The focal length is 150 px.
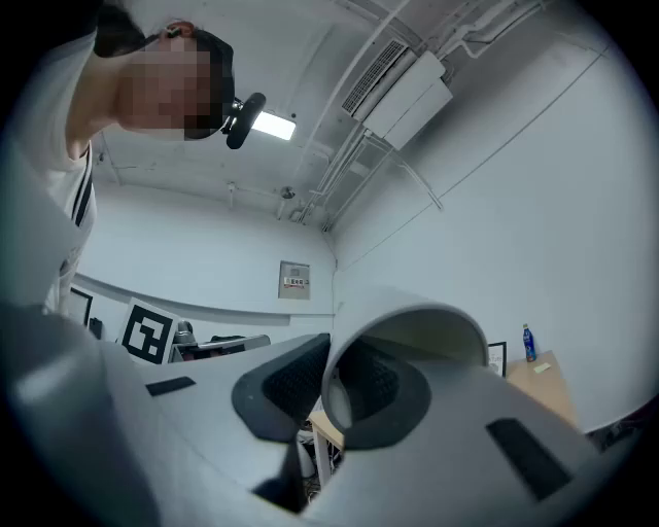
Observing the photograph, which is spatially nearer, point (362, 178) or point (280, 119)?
point (280, 119)

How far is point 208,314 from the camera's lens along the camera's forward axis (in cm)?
153.0

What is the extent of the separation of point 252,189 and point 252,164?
1.187 ft

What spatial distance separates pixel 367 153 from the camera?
191.8 cm

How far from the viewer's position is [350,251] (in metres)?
2.318

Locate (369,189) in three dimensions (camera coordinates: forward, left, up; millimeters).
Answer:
(2114, -538, 1027)

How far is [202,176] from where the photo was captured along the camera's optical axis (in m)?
1.721

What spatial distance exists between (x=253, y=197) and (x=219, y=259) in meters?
1.085

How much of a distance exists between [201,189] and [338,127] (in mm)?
2229

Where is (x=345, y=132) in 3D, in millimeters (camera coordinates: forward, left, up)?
(1710, -177, 1697)

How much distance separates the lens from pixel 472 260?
3.024 ft

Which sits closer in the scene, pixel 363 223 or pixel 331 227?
pixel 363 223

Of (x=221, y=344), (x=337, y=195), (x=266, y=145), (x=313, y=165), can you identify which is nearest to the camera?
(x=221, y=344)

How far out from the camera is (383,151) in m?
1.797

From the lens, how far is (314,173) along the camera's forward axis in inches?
83.55

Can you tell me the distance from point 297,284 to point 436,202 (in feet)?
6.384

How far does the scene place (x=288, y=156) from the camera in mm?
1814

